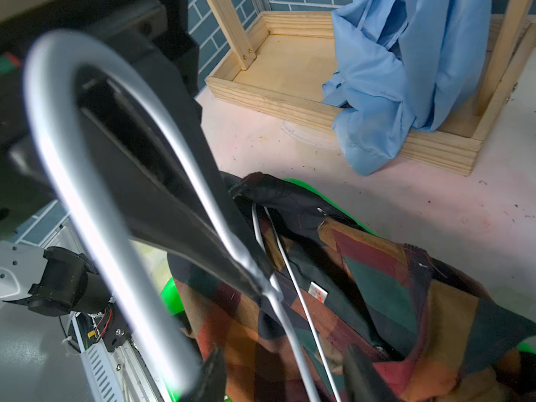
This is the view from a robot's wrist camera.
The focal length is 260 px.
Are the gripper fingertips closer than 100 mm to the white tag? Return a boolean. False
